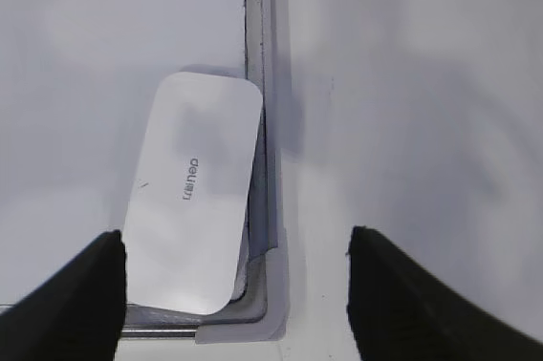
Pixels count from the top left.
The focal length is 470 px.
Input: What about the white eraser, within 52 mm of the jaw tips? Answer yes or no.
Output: No
